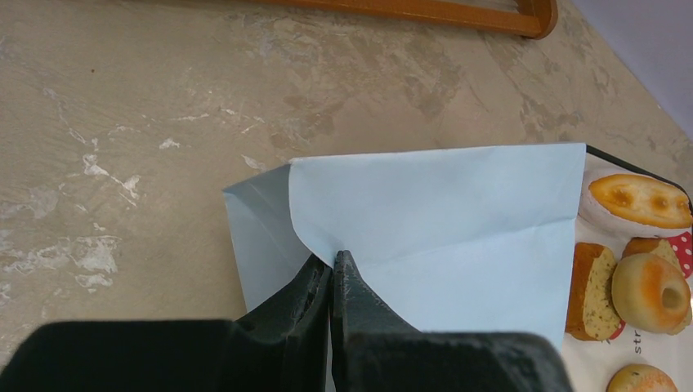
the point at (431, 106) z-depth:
35 centimetres
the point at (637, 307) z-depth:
36 centimetres
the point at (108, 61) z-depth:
24 centimetres
